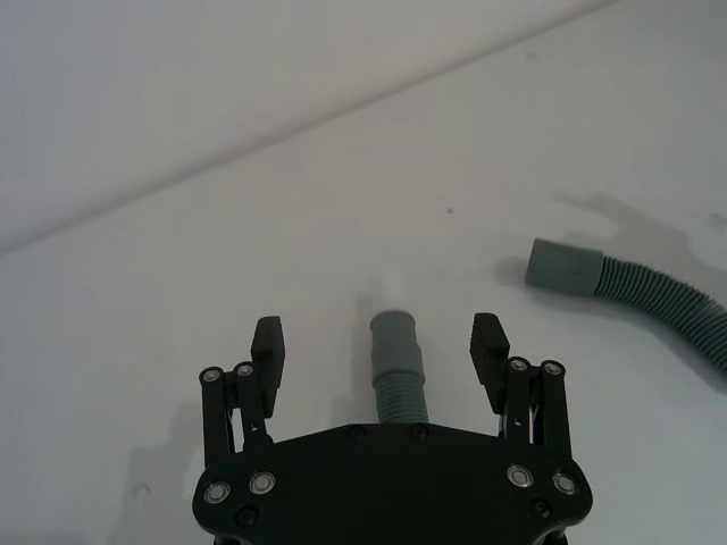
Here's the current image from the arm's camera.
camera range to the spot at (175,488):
17 cm
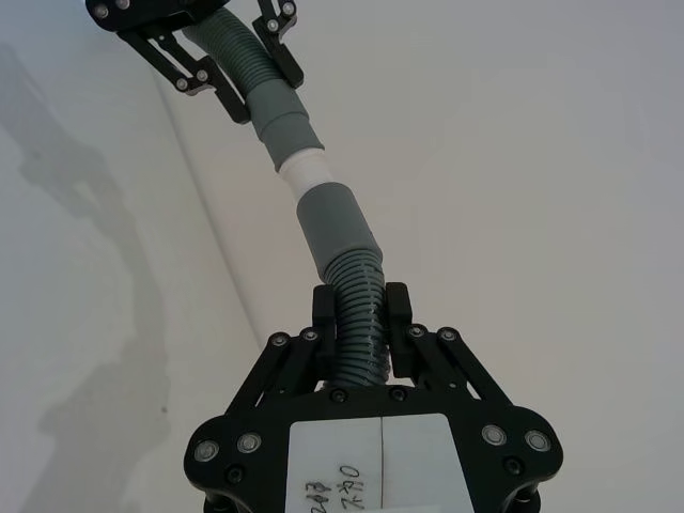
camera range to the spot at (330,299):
16 cm
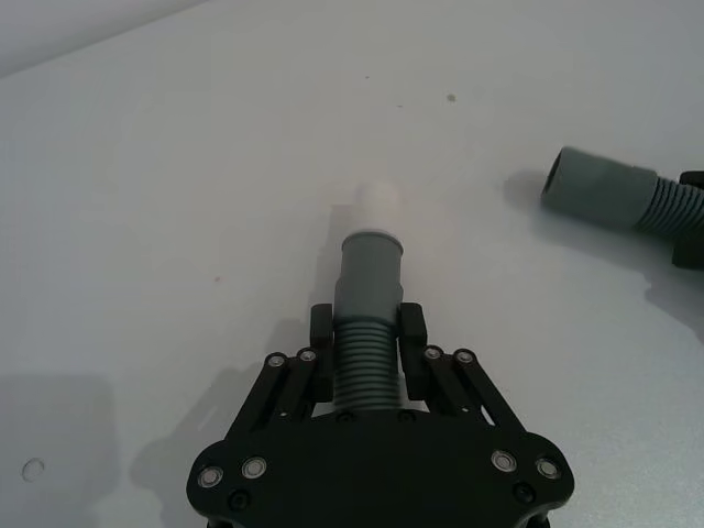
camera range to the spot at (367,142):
18 cm
